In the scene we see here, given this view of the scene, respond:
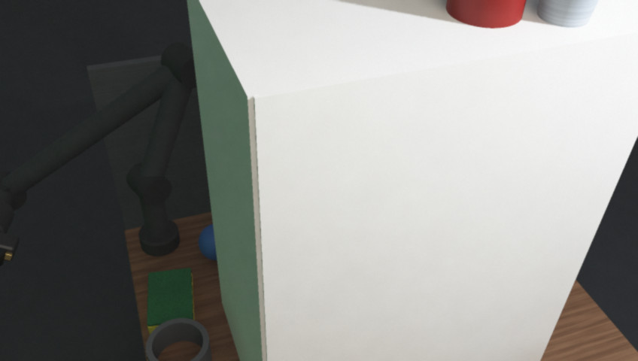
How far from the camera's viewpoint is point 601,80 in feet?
2.087

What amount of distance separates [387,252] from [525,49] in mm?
254

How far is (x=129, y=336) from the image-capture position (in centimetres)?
176.2

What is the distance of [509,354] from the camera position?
94.9 cm

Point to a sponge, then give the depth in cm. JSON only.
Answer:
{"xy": [169, 296], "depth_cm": 104.1}

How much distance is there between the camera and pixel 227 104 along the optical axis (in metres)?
0.605

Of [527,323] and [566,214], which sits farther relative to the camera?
[527,323]

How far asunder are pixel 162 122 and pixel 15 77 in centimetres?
209.2

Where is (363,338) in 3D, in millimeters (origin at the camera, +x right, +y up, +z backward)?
(54, -195, -781)

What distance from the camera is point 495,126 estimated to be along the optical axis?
2.049 feet

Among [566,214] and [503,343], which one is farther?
[503,343]

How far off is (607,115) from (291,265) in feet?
1.216

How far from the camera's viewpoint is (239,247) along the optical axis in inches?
28.73

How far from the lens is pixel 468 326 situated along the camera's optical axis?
2.800ft

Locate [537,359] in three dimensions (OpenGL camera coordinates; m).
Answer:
(0.342, -0.280, -0.993)

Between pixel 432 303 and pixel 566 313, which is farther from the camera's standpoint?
pixel 566 313

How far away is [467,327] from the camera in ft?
2.802

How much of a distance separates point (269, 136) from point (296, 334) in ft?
0.944
